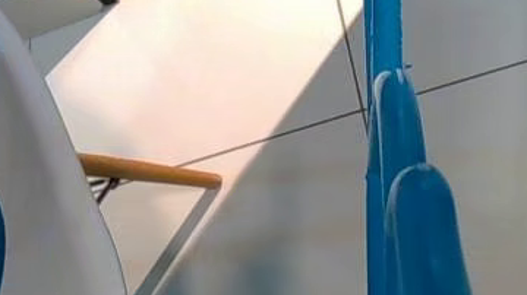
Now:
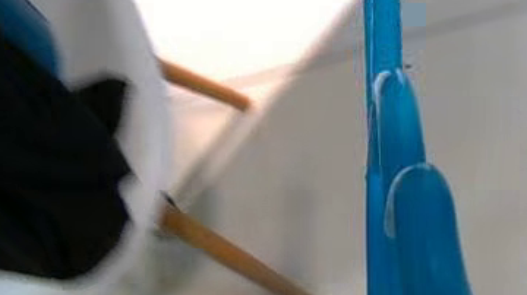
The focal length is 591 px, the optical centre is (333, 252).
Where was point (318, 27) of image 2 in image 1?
[284, 91]
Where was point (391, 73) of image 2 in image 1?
on the gripper
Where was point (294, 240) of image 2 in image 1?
out of view
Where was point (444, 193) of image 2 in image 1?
on the gripper
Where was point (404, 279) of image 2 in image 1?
on the gripper
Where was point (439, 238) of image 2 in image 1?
on the gripper
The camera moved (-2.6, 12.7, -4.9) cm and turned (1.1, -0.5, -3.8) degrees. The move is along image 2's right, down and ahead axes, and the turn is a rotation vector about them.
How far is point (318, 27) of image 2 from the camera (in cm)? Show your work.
Same point in image 1: (284, 91)
Lens distortion: small
Without the rotation = (284, 91) rotated by (-1.1, 0.5, 3.8) degrees = (300, 101)
Disparity in y = 101 − 27 = 74 px
Pixels from centre = 101 − 252 = -151 px
Depth = (focal length × move down − pixels from centre × move ahead) / disparity = (591 × 12.7 − (-151) × (-4.9)) / 74 = (7505.7 − 739.9) / 74 = 6765.8 / 74 = 91.4 cm
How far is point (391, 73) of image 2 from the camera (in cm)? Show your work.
Same point in image 1: it moves with the camera, so can't triangulate
Depth ≈ 10.6 cm
